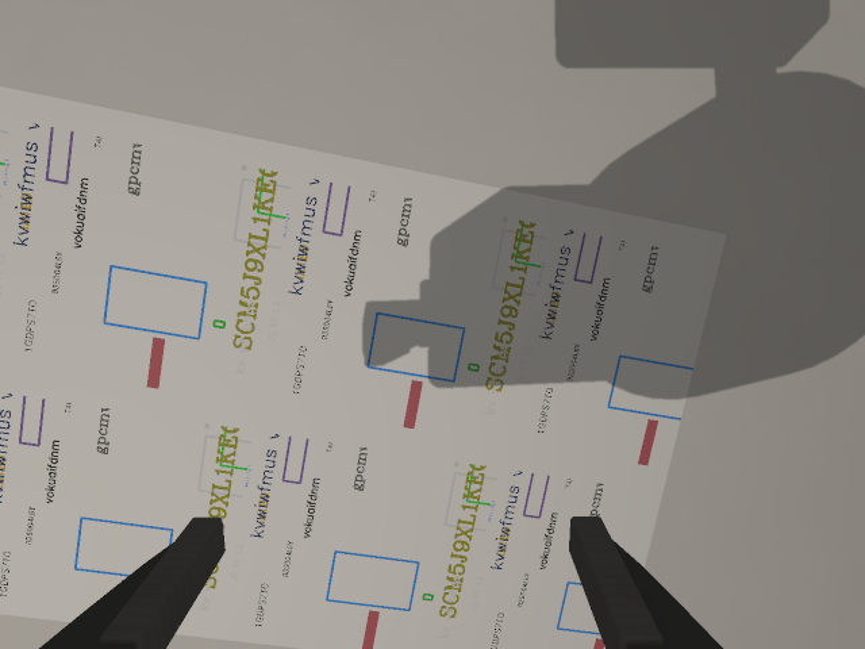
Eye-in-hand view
Expressed in the hand's own frame, the displacement to the sheet of paper at (325, 383) is 1.5 inches left, 0.0 inches up and 4.1 inches forward.
With respect to the gripper tips, the lateral displacement of the point at (680, 292) is 4.4 inches right.
The left/right displacement of the point at (664, 340) relative to the tool tip is 4.2 inches right.
Measured from the fingertips, the point at (406, 3) is 7.5 inches away.
The camera sees the point at (664, 340) at a depth of 9.2 inches.
Looking down the gripper's axis, the fingertips are behind the point at (680, 292) by 4.7 inches.
